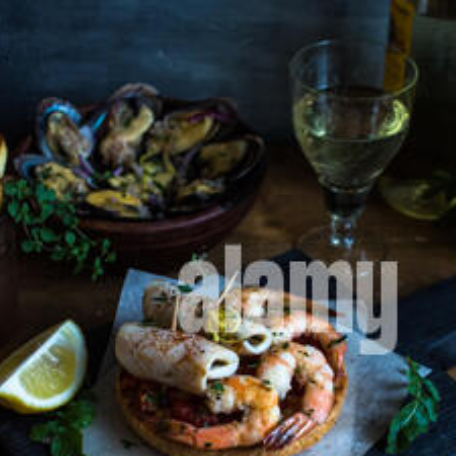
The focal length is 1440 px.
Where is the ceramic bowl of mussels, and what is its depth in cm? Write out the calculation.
Location: (146, 169)
Edges: (21, 146), (258, 189)
Size in pixels = √((258 − 21)² + (189 − 146)²) = 241 px
Actual size ≈ 16.3 cm
Depth = focal length × actual size ÷ size in pixels = 1440 × 16.3 ÷ 241 = 97.4 cm
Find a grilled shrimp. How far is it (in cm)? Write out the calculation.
Location: (232, 402)
Edges: (177, 440), (276, 394)
Size in pixels = √((276 − 177)² + (440 − 394)²) = 109 px
Actual size ≈ 6.0 cm
Depth = focal length × actual size ÷ size in pixels = 1440 × 6.0 ÷ 109 = 79.3 cm
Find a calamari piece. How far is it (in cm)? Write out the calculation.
Location: (173, 357)
Edges: (114, 345), (236, 371)
Size in pixels = √((236 − 114)² + (371 − 345)²) = 125 px
Actual size ≈ 6.9 cm
Depth = focal length × actual size ÷ size in pixels = 1440 × 6.9 ÷ 125 = 79.5 cm
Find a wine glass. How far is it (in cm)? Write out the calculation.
Location: (349, 134)
Edges: (341, 258), (355, 41)
Size in pixels = √((355 − 341)² + (258 − 41)²) = 217 px
Actual size ≈ 14.3 cm
Depth = focal length × actual size ÷ size in pixels = 1440 × 14.3 ÷ 217 = 94.9 cm
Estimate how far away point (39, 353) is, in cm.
83.0
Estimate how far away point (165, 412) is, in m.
0.807
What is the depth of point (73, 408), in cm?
82.2
